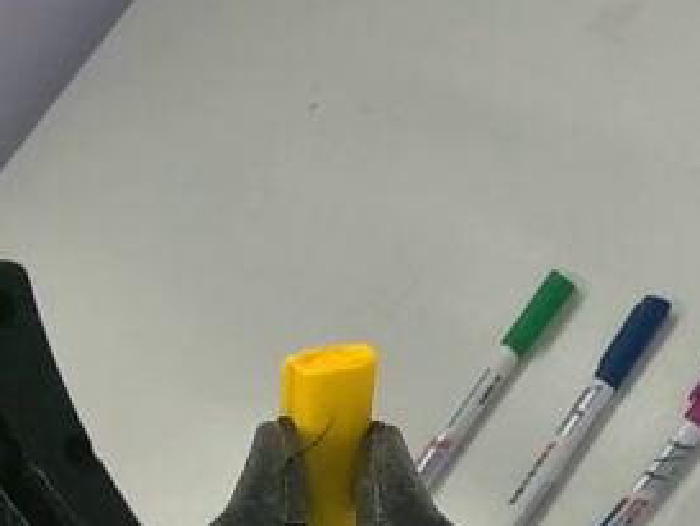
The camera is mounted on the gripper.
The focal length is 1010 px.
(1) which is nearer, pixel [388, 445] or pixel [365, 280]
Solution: pixel [388, 445]
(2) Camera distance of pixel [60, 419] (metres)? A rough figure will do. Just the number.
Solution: 0.19
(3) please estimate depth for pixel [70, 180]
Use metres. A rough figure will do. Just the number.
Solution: 0.67
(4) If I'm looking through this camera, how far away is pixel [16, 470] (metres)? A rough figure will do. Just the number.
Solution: 0.18
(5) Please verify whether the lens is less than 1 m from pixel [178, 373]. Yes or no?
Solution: Yes.
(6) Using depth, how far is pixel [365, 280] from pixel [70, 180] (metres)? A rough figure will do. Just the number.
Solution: 0.27
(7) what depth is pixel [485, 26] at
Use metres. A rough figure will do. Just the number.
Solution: 0.55
